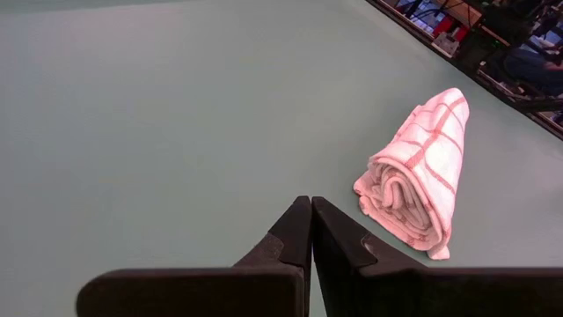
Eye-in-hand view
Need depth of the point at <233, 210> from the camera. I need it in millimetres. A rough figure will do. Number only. 195
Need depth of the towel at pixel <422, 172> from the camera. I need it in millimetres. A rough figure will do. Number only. 226
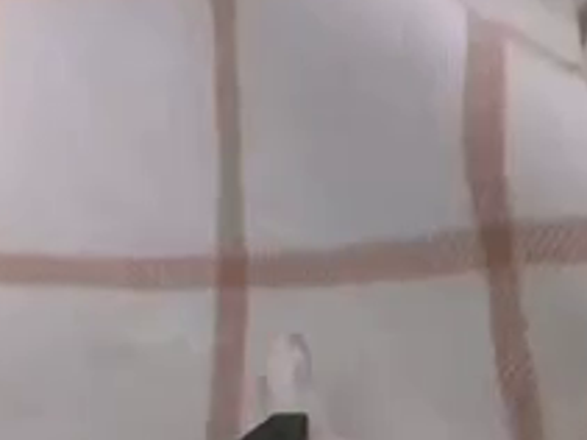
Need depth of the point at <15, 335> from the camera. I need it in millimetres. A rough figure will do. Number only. 189
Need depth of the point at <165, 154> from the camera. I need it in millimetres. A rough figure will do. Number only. 211
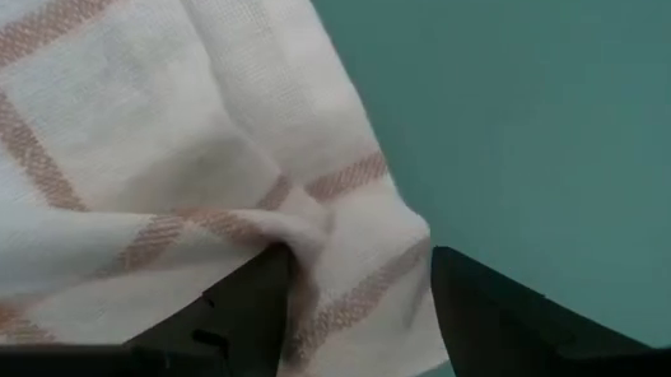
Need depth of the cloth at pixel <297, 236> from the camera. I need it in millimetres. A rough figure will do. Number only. 109
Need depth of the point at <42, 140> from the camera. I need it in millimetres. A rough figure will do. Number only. 98
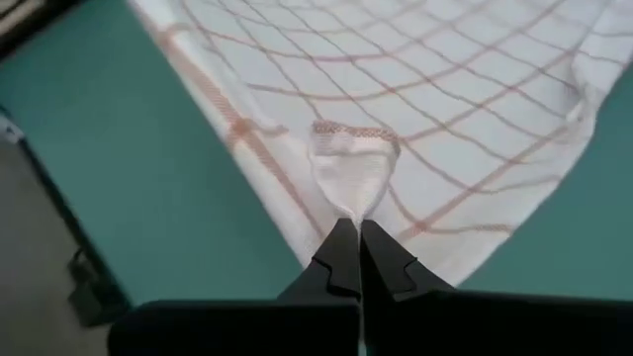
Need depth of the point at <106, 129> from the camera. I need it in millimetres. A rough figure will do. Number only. 477
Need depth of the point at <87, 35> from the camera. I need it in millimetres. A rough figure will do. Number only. 530
